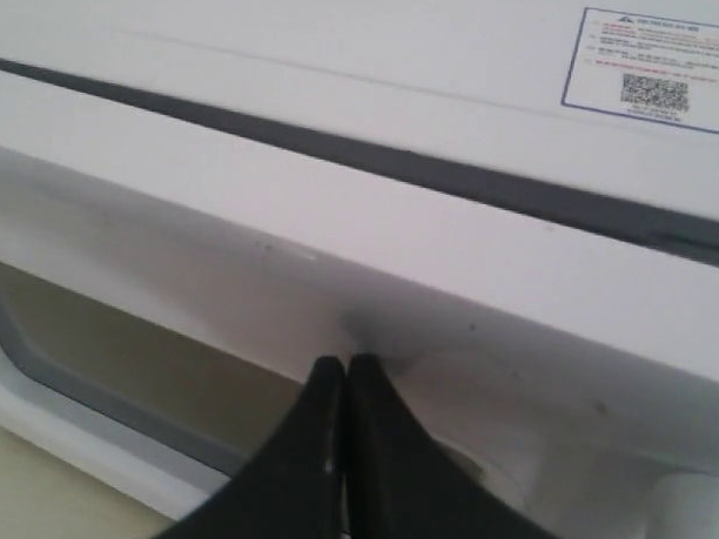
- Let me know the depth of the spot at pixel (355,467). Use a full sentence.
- The image puts the spot at pixel (355,467) at a depth of 10.2 cm.
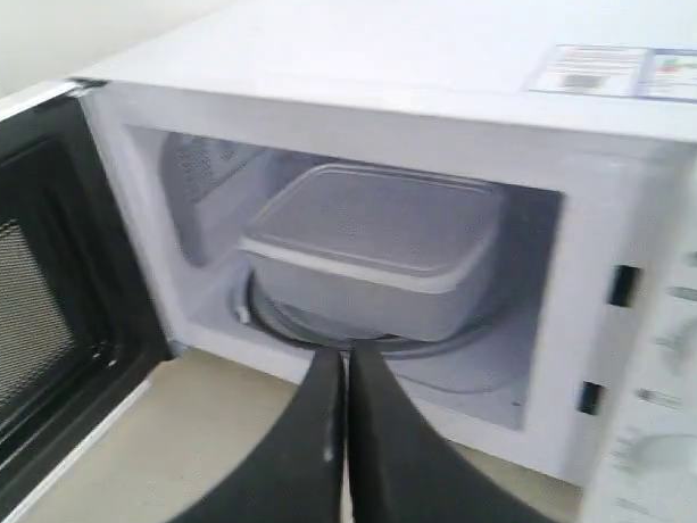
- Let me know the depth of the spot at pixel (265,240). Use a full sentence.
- The image puts the spot at pixel (265,240) at a depth of 42.8 cm.
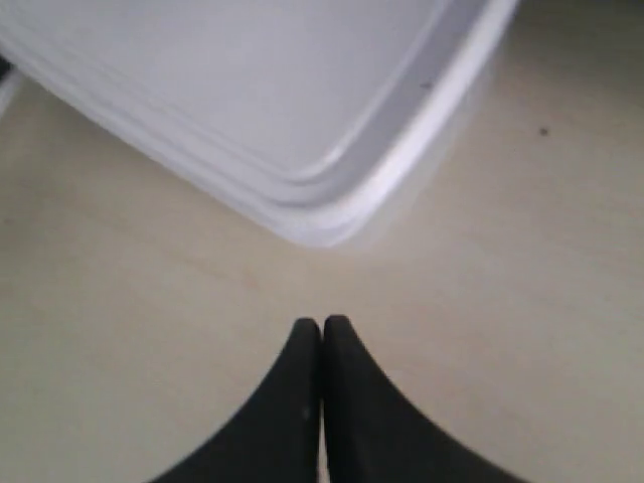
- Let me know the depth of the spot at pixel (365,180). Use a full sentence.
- The image puts the spot at pixel (365,180) at a depth of 13.3 cm.
